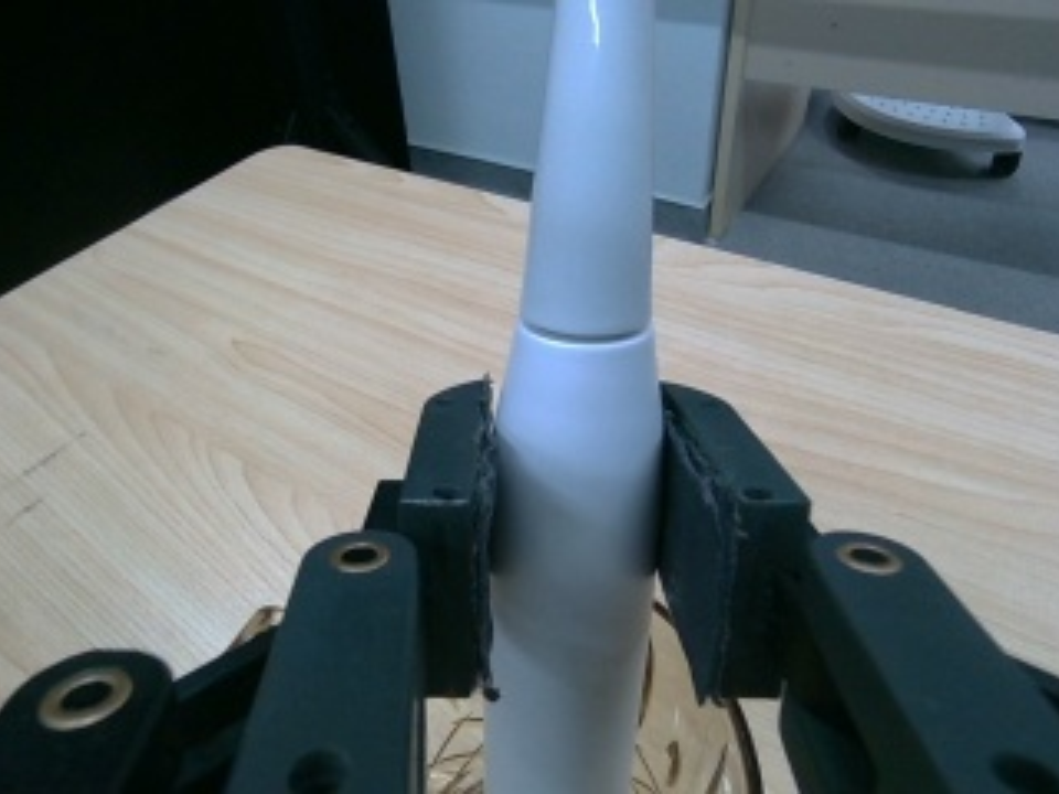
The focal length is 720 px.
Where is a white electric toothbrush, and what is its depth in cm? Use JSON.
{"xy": [580, 401], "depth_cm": 8.6}
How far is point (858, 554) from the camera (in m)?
0.070
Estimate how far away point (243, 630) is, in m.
0.240
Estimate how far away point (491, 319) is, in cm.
35.5
